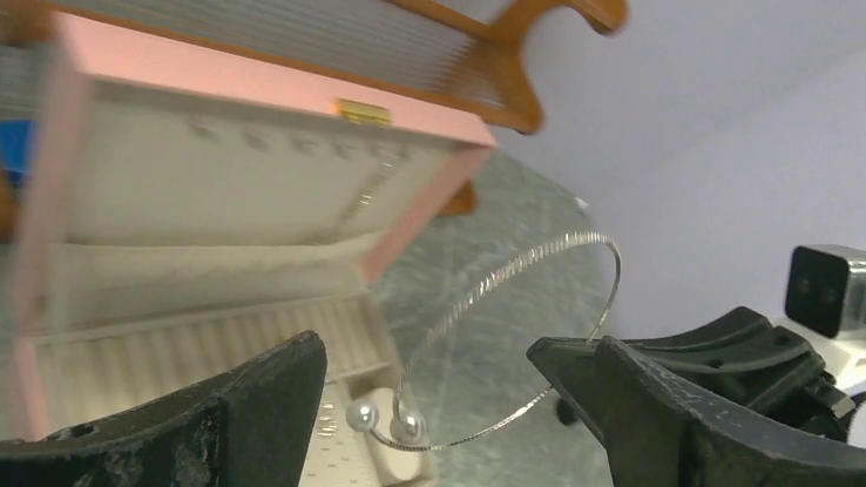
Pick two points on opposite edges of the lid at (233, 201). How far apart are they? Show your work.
Physical span ~ 23.4 cm
Endpoints: (33, 166), (416, 233)
Span in the image = sqrt((416 - 33)**2 + (233 - 166)**2) = 389 px
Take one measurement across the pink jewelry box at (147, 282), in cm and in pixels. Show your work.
Physical span ~ 24.0 cm
Endpoints: (15, 259), (386, 325)
Span in the image = sqrt((386 - 15)**2 + (325 - 259)**2) = 377 px
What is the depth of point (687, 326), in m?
0.872
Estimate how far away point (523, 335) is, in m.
0.711
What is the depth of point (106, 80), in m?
0.166
